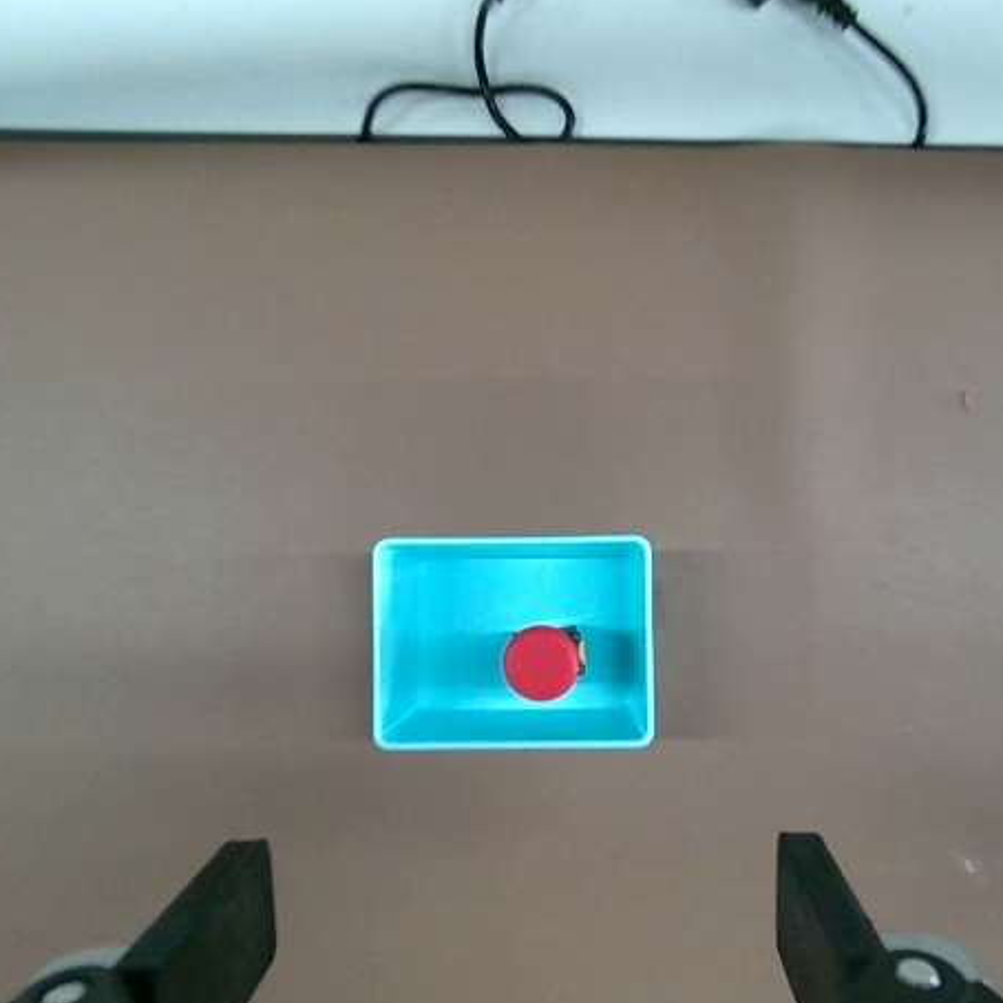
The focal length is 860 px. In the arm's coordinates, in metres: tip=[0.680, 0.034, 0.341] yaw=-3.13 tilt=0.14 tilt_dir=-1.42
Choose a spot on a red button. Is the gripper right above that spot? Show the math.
Red button: pixel (544, 655)
Going straight down, the gripper lands at: (575, 683)
Offset right in the image: about -0.016 m
Offset up in the image: about 0.015 m
Image right, in the arm's axes = (cos(yaw), sin(yaw)) = (cos(-3.13), sin(-3.13)) = (-1.000, -0.012)
Image up, in the arm's axes = (-sin(yaw), cos(yaw)) = (0.012, -1.000)
Move = offset right * image right + offset up * image up = -0.016 * (-1.000, -0.012) + 0.015 * (0.012, -1.000) = (0.016, -0.015) m
Target = tip + move = (0.680, 0.034) + (0.016, -0.015) = (0.696, 0.019) m
Distance to move = sqrt(0.016^2 + (-0.015)^2) = 0.022 m
Lined up (within 0.02 m)? 0.022 >= 0.02, so no
